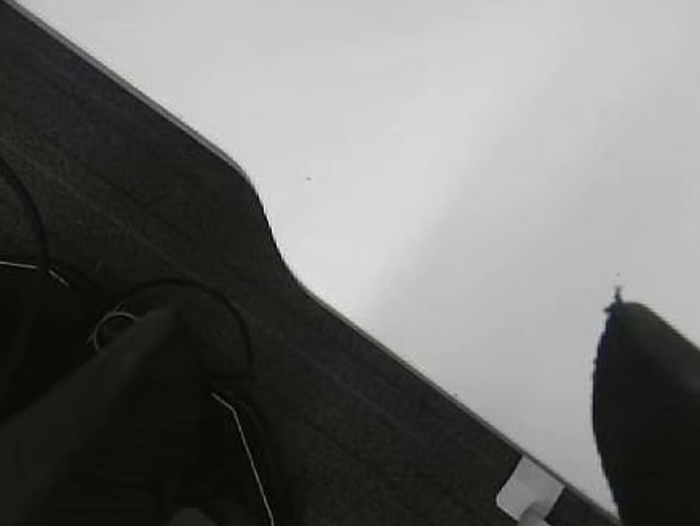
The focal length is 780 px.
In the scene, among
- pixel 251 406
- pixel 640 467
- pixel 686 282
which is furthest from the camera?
pixel 251 406

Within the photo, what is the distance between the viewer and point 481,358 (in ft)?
0.962

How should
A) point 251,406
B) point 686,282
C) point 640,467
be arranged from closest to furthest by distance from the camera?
point 640,467 → point 686,282 → point 251,406

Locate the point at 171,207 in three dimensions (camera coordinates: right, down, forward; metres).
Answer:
(-0.239, -0.076, 1.074)

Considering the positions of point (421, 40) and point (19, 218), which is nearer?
point (421, 40)

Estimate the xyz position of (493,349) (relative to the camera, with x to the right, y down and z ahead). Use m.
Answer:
(0.054, 0.032, 0.294)

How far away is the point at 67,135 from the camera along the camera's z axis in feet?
3.606

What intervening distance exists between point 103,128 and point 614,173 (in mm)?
919

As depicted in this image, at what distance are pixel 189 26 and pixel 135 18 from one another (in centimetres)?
2.2

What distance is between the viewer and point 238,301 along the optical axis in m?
1.049

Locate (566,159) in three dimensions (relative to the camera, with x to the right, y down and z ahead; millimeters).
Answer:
(87, -42, 309)

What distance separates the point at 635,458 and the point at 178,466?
0.210 ft

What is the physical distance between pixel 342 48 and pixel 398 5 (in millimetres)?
31

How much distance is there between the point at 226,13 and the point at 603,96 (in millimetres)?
161

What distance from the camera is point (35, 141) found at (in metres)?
1.101

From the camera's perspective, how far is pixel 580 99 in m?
0.314

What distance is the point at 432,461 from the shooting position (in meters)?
1.008

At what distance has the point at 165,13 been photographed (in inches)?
12.85

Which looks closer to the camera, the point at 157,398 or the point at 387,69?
the point at 157,398

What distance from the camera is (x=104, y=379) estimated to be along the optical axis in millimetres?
98

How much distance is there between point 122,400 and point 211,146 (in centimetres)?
23.4

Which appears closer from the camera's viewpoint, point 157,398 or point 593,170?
point 157,398

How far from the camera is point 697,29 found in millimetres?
320
